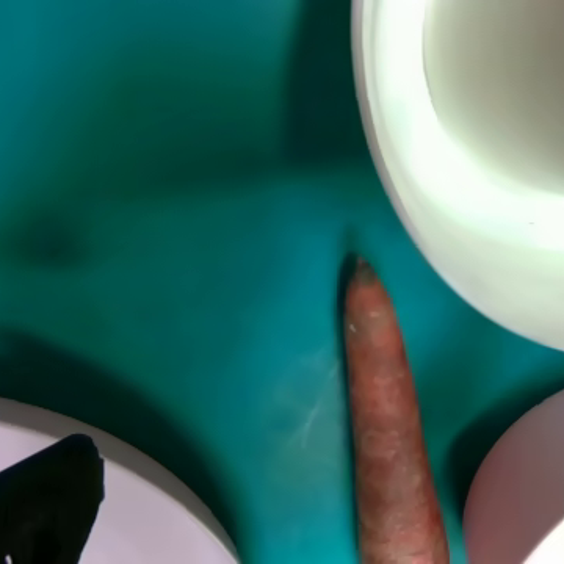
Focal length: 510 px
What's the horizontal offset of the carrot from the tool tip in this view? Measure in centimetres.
1.9 cm right
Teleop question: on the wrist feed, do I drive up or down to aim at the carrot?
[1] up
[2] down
[2] down
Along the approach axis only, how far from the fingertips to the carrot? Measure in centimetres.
2.7 cm
